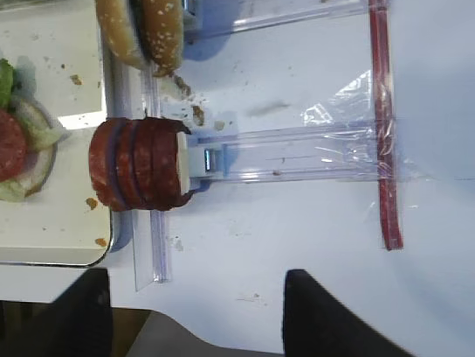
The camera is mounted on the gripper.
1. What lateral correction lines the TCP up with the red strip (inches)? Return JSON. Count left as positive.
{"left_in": -4.9}
